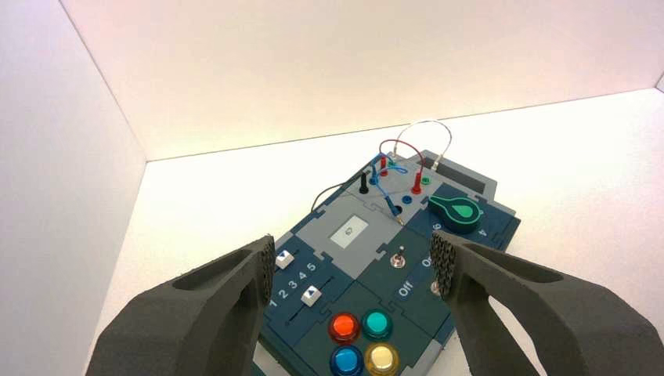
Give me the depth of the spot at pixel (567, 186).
approx. 554 millimeters
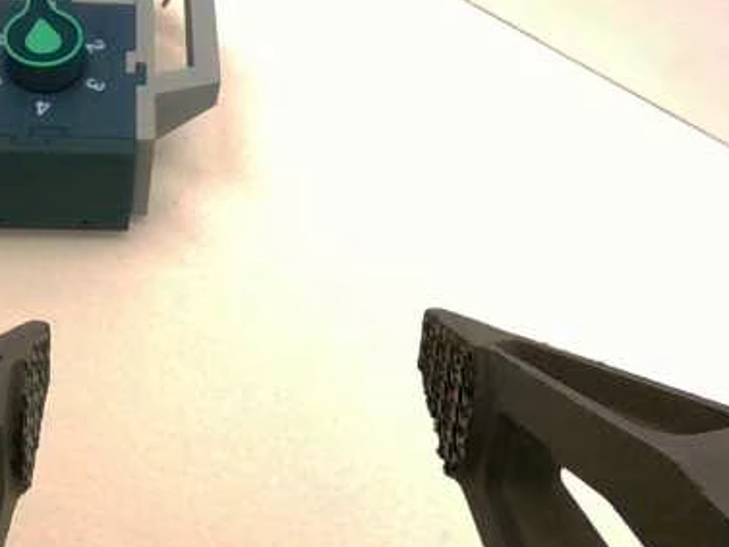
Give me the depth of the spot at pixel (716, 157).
approx. 602 millimeters
